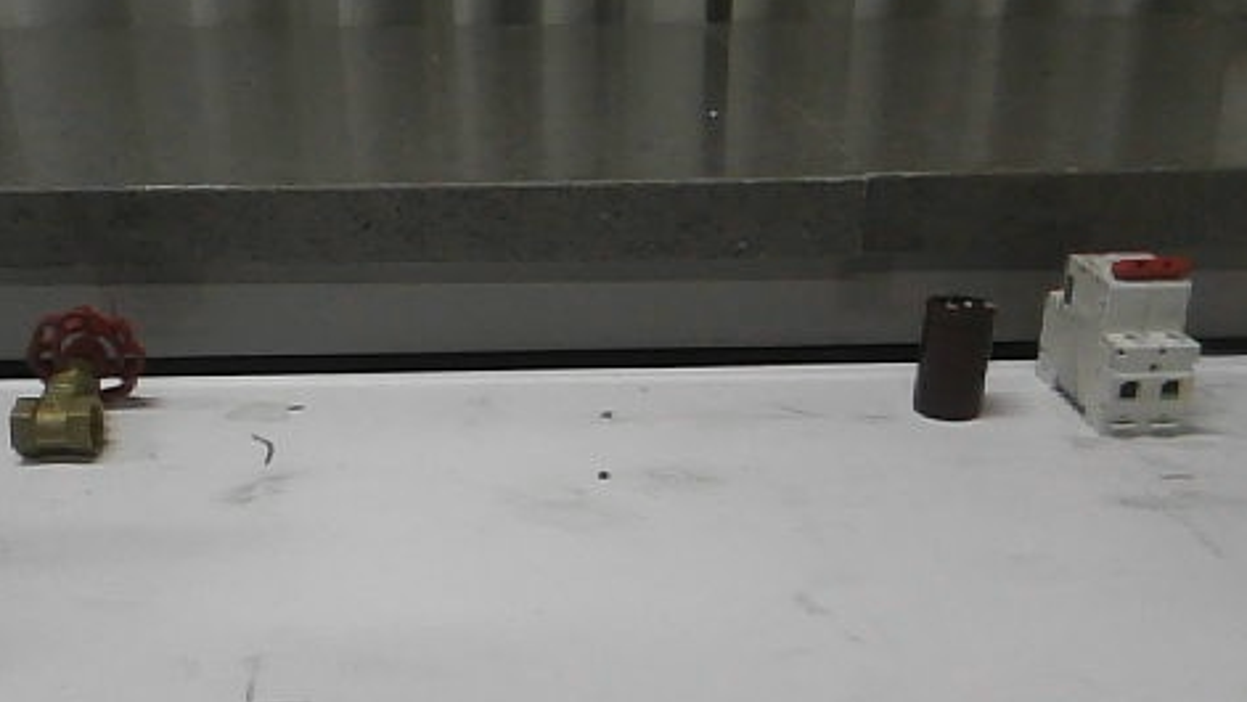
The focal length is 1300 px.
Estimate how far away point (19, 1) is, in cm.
120.7
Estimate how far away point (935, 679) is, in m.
0.413
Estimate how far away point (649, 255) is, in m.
0.630
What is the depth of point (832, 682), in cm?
40.9
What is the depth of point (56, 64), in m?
1.226
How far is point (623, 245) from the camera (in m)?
0.628
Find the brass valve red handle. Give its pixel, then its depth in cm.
(83, 356), 59.9 cm
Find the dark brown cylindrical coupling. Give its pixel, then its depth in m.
(951, 377), 0.579 m
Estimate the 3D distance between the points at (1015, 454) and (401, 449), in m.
0.268
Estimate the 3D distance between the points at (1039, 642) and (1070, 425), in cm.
18.6
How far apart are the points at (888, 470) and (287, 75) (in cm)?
93.8
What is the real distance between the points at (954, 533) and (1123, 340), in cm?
14.0
